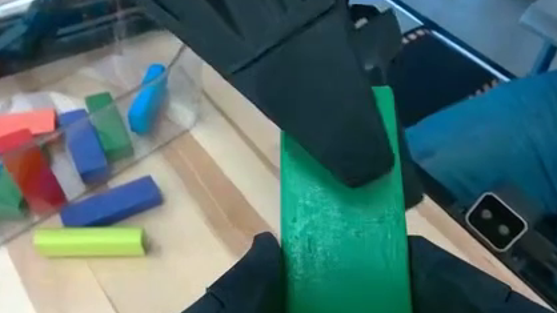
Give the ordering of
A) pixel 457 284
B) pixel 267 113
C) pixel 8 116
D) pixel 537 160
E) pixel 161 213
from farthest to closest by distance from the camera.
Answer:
pixel 537 160 → pixel 8 116 → pixel 161 213 → pixel 267 113 → pixel 457 284

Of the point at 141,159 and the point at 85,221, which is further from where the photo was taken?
the point at 141,159

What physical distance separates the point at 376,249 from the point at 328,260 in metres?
0.011

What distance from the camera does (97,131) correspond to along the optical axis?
367 mm

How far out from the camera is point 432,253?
0.298 ft

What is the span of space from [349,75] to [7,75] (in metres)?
0.473

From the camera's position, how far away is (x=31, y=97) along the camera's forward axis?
17.42 inches

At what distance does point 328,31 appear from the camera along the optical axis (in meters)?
0.090

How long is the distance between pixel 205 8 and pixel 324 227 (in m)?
0.054

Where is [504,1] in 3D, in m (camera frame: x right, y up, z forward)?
(1.221, 0.833, 2.305)

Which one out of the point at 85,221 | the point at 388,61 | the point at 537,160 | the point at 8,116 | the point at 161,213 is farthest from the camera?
the point at 537,160

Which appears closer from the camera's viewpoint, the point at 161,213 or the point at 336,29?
the point at 336,29

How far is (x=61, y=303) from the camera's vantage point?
31.0 centimetres

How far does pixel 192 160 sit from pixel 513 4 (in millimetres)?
2470

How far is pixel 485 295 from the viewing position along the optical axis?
6.9 centimetres

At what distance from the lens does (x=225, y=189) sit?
1.265 ft

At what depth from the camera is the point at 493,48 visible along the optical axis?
2006 millimetres

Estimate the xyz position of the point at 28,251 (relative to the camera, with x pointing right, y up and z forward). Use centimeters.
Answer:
(-19.1, -7.3, 33.5)

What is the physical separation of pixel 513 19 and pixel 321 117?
2526 mm

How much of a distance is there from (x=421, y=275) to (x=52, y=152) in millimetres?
319

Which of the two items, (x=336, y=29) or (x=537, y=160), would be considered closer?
(x=336, y=29)

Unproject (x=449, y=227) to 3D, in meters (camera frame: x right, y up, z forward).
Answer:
(0.153, -0.063, 0.374)

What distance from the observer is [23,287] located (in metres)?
0.316
